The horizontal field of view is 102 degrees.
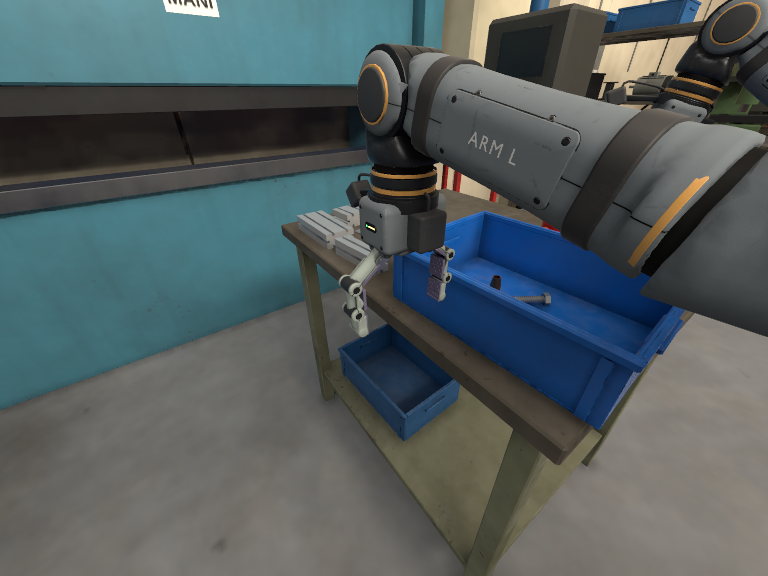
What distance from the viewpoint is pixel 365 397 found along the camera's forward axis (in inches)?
50.05

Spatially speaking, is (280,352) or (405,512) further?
(280,352)

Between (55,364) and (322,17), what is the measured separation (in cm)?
218.0

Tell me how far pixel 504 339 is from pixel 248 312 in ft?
6.162

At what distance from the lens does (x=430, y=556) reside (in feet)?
3.276

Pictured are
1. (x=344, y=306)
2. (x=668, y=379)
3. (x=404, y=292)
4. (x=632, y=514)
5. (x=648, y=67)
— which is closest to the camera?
(x=344, y=306)

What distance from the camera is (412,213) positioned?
11.09 inches

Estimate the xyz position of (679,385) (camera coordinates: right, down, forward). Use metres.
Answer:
(1.489, 0.491, 1.568)

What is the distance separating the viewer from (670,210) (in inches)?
4.85

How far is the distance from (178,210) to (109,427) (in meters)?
1.049

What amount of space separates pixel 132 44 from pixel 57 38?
222 mm

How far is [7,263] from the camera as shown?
1289 mm

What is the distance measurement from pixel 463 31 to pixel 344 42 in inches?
28.38

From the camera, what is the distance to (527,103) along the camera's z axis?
16.8cm

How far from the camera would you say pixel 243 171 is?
163.3 centimetres

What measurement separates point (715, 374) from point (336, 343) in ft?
6.668

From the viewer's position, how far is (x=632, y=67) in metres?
4.596

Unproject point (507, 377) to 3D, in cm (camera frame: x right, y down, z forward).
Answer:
(19.4, 14.1, 49.0)

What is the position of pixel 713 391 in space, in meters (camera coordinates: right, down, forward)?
(1.625, 0.510, 1.535)

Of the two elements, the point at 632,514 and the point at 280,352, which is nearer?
the point at 632,514

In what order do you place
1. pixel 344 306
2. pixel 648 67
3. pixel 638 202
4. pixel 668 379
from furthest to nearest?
pixel 648 67 → pixel 668 379 → pixel 344 306 → pixel 638 202

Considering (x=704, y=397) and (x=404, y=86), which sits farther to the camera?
(x=704, y=397)

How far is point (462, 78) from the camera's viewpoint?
0.640 ft
